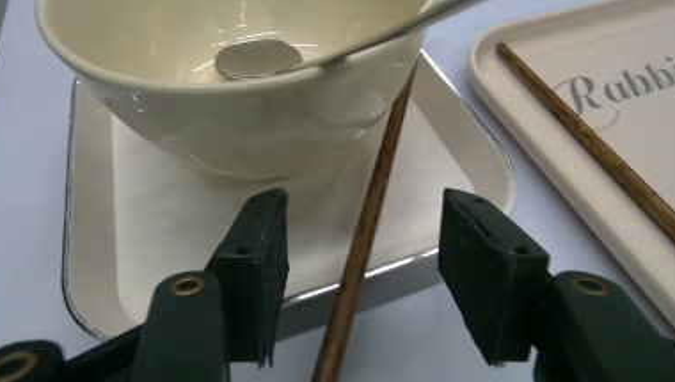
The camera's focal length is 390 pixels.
From where the picture was taken, the chopstick at <366, 242> is about 11 cm away.
The camera sees the plate at <89, 251> at a depth of 12 cm.
From the viewpoint, the point at <404, 146> is farther than the point at <366, 270> by approximately 5 cm.
